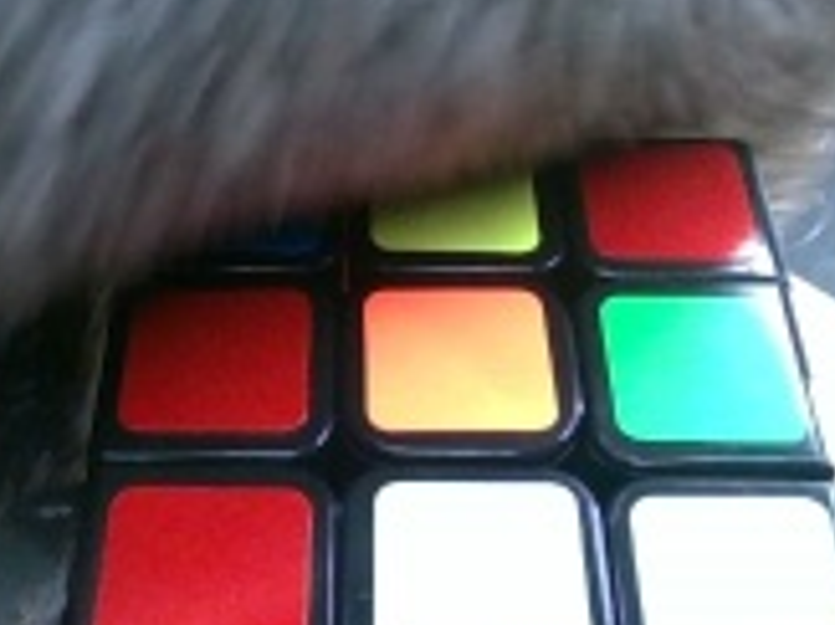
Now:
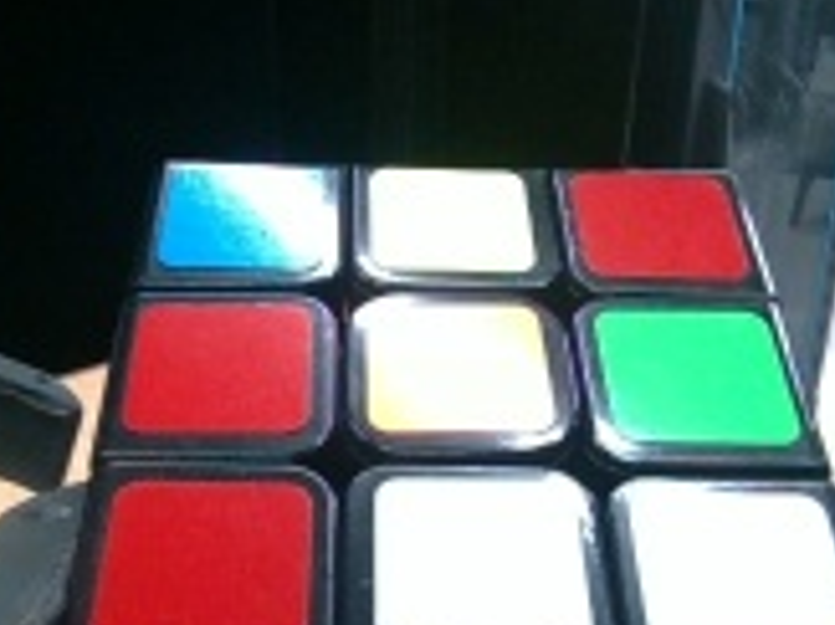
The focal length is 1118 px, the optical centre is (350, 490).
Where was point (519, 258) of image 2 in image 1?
moved
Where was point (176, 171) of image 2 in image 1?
out of view
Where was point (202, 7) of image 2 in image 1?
out of view
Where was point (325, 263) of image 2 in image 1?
moved
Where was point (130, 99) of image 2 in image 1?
out of view
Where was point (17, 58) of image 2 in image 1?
out of view
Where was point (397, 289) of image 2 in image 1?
moved
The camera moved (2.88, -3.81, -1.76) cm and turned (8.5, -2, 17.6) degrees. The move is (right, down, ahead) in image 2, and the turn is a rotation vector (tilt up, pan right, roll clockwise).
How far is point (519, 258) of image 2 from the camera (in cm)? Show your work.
Match in image 1: it moved, so can't triangulate
Depth ≈ 9.8 cm
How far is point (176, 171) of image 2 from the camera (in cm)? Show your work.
Match in image 1: out of view, so can't triangulate
Depth ≈ 10.8 cm
